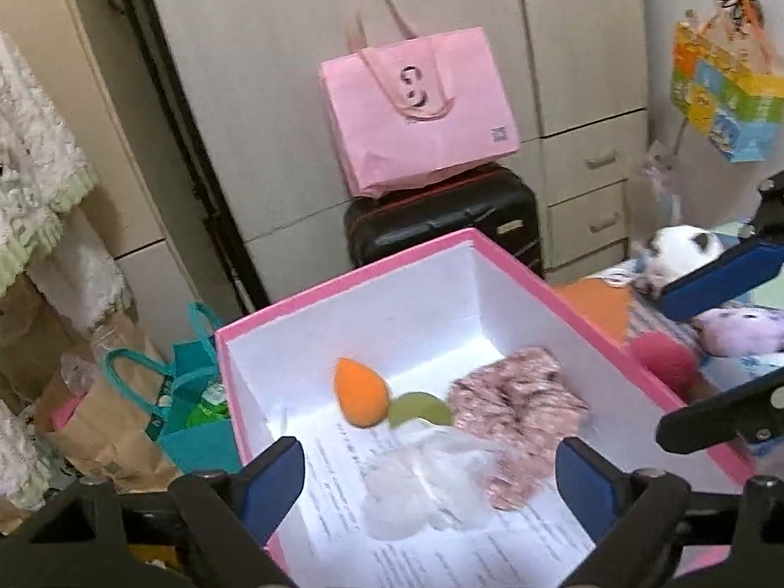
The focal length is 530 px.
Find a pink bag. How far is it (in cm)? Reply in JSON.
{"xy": [420, 111], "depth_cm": 89.6}
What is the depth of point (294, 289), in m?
1.141
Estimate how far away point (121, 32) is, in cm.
91.9
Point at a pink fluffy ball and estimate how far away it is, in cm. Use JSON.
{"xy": [659, 354], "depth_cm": 35.9}
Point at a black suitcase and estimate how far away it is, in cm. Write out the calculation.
Location: (490, 200)
Edge pixels: (346, 211), (538, 220)
Span in the image = √((538 − 346)² + (220 − 211)²) = 192 px
Actual span ≈ 36.9 cm
Distance from the camera = focal length × actual span / span in the image = 530 × 36.9 / 192 = 101.9 cm
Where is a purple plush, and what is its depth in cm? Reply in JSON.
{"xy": [730, 331], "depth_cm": 34.3}
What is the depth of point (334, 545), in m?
0.325
